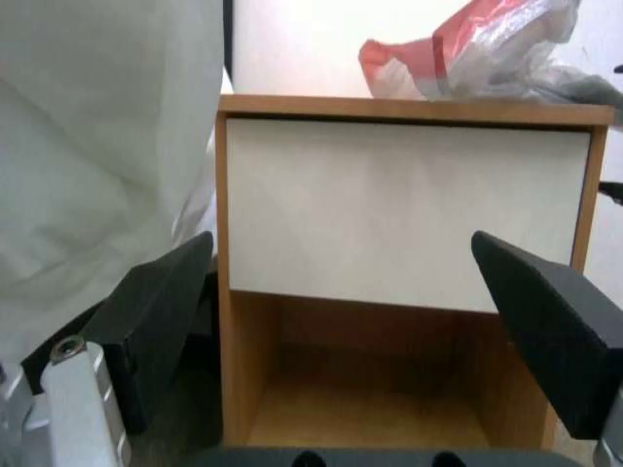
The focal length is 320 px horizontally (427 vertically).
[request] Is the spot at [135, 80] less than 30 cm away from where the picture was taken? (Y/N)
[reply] Y
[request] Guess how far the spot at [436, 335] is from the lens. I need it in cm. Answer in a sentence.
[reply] Along the camera's viewing axis, the spot at [436, 335] is 66.1 cm out.
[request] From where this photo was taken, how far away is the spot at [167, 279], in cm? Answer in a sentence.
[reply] The distance from the camera to the spot at [167, 279] is 9.2 cm.
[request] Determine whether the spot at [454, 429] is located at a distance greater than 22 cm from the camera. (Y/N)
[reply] Y
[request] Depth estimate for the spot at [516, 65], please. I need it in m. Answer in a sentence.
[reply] The spot at [516, 65] appears at a camera distance of 0.274 m.
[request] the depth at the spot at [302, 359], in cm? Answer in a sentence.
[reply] The spot at [302, 359] appears at a camera distance of 64.8 cm.
